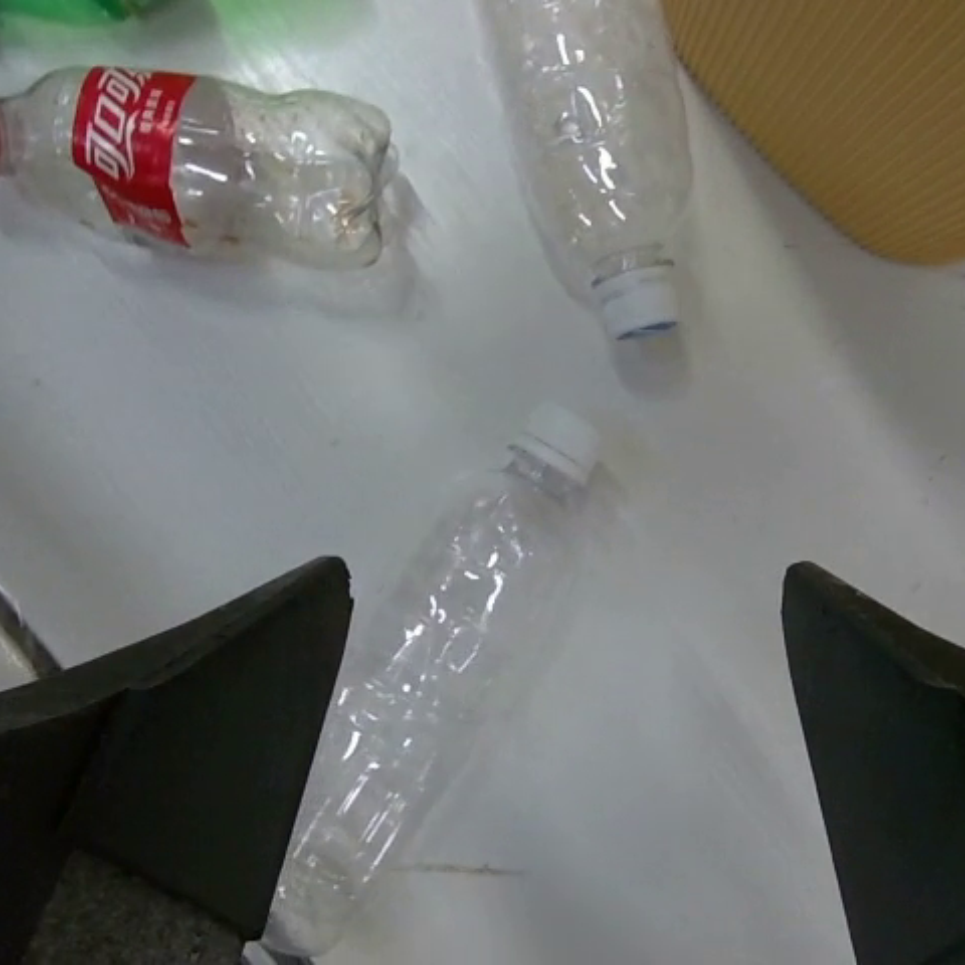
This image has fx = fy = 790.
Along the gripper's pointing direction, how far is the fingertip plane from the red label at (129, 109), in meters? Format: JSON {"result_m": 0.172}
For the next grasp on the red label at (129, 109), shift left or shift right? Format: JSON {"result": "left"}
